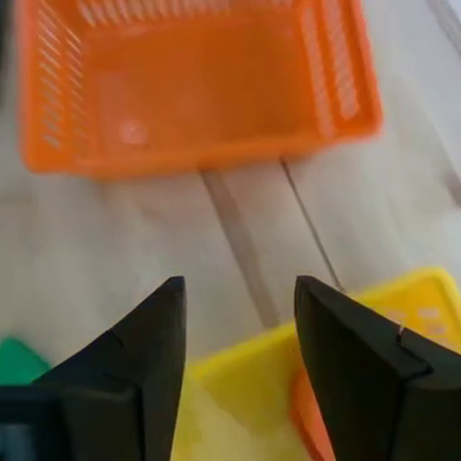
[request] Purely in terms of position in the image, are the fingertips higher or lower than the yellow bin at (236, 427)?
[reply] Higher.
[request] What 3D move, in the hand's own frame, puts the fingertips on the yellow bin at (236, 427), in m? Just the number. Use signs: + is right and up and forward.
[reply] [0.002, -0.108, 0.062]
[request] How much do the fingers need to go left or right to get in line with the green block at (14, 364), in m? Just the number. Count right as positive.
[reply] -0.106
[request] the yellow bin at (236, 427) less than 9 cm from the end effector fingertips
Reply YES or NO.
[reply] NO.
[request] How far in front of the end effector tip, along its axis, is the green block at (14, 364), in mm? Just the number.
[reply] 69
